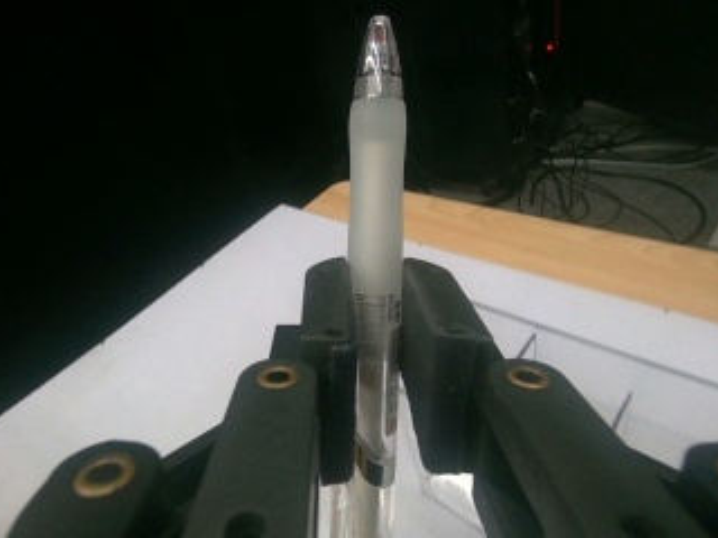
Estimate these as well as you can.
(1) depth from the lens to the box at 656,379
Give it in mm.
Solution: 199 mm from the camera.
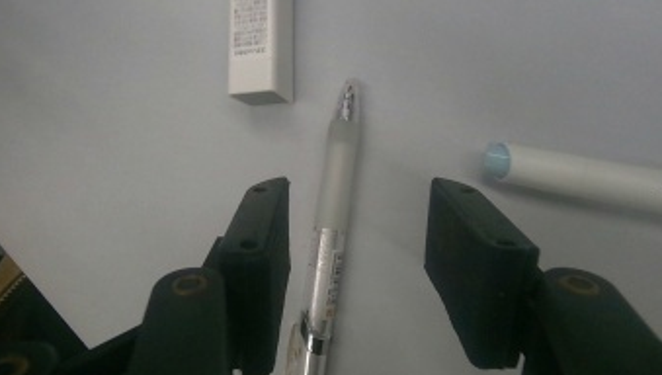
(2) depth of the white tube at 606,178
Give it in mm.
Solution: 129 mm from the camera.
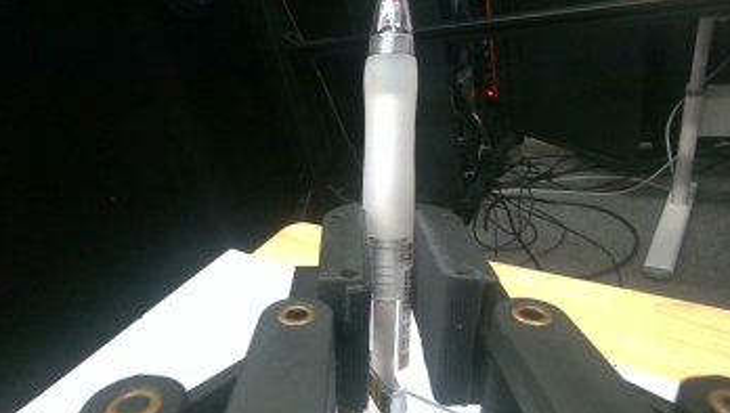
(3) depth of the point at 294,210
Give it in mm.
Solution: 1426 mm from the camera.
